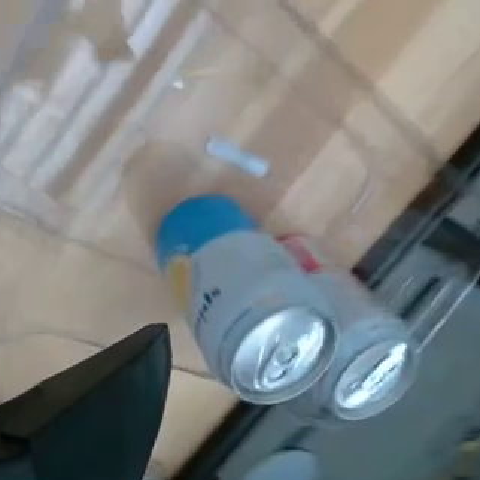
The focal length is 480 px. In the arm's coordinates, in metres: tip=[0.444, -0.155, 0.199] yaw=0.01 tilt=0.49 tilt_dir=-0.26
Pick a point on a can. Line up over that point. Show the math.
Can: at (331, 410)
Spot straight below the gripper: (139, 152)
Error right in the image ≈ 0.058 m
Error up in the image ≈ -0.115 m
Image right, in the arm's axes = (cos(yaw), sin(yaw)) = (cos(0.01), sin(0.01)) = (1.000, 0.010)
Image up, in the arm's axes = (-sin(yaw), cos(yaw)) = (-0.010, 1.000)
Move = error right * image right + error up * image up = 0.058 * (1.000, 0.010) + (-0.115) * (-0.010, 1.000) = (0.059, -0.114) m
Target = tip + move = (0.444, -0.155) + (0.059, -0.114) = (0.503, -0.269) m
Length of the move = sqrt(0.059^2 + (-0.114)^2) = 0.128 m
Lined up before the move (within 0.02 m)? 0.128 >= 0.02, so no
